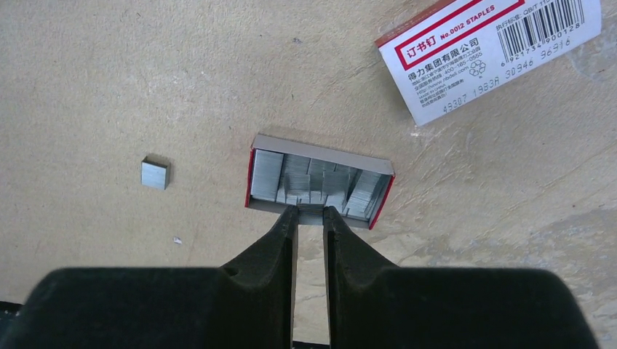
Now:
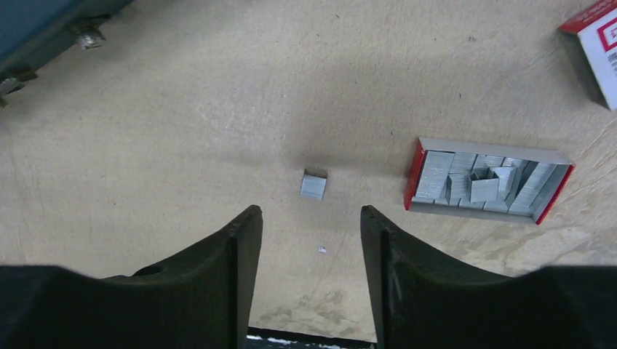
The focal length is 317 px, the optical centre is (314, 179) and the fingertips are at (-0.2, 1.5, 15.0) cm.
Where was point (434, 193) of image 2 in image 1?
[271, 191]
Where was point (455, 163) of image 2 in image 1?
[290, 164]
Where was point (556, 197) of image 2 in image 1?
[383, 204]
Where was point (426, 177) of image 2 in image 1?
[260, 175]
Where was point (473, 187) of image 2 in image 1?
[311, 189]
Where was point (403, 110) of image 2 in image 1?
[238, 105]
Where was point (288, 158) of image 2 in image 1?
[127, 143]
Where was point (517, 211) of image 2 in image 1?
[355, 216]
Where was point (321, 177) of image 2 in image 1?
[160, 166]
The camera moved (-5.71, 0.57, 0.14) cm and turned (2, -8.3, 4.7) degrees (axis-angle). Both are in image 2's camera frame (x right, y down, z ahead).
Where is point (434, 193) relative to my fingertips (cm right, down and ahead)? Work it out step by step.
In image 1: (271, 191)
Lens distortion: small
Without the rotation = (271, 191) rotated by (-2, 8.3, -4.7) degrees = (319, 204)
Disparity in x = 319 - 434 = -115 px
Pixels from centre = 319 - 314 = 5 px
Depth = (focal length * move right - pixels from centre * move ahead) / disparity = (317 * (-5.71) - 5 * 0.14) / (-115) = (-1810.07 - 0.7) / (-115) = -1810.77 / (-115) = 15.7 cm
Right of the camera = (x - centre x) * depth / focal length = (434 - 314) * 15.7 / 317 = 5.9 cm
Down from the camera = (y - centre y) * depth / focal length = (193 - 179) * 15.7 / 317 = 0.7 cm
Offset = (right, down, depth) - fingertips = (5.9, 0.7, 15.7) - (-0.2, 1.5, 15.0) = (6.1, -0.8, 0.7) cm
Between the fingers? no
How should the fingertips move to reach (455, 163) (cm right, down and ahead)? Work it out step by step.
In image 1: (290, 164)
Lens distortion: small
Without the rotation = (290, 164) rotated by (-2, 8.3, -4.7) degrees = (335, 175)
Disparity in x = 335 - 455 = -120 px
Pixels from centre = 335 - 314 = 21 px
Depth = (focal length * move right - pixels from centre * move ahead) / disparity = (317 * (-5.71) - 21 * 0.14) / (-120) = (-1810.07 - 2.94) / (-120) = -1813.01 / (-120) = 15.1 cm
Right of the camera = (x - centre x) * depth / focal length = (455 - 314) * 15.1 / 317 = 6.7 cm
Down from the camera = (y - centre y) * depth / focal length = (163 - 179) * 15.1 / 317 = -0.8 cm
Offset = (right, down, depth) - fingertips = (6.7, -0.8, 15.1) - (-0.2, 1.5, 15.0) = (6.9, -2.3, 0.1) cm
Between the fingers? no
